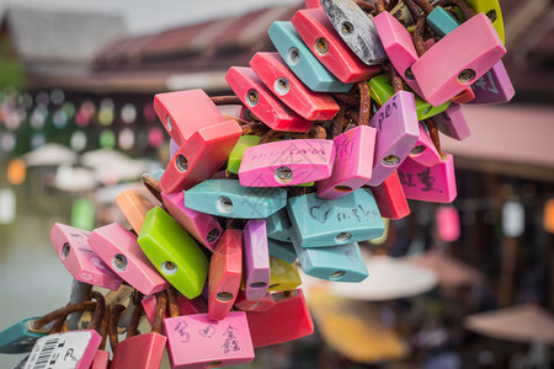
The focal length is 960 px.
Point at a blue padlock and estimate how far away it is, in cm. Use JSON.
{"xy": [234, 199], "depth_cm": 36.8}
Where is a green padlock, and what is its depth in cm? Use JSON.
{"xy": [174, 252], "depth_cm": 38.6}
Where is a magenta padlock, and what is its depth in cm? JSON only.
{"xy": [394, 135], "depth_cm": 35.4}
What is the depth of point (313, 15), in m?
0.38
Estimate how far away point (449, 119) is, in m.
0.40
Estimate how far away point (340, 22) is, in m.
0.37
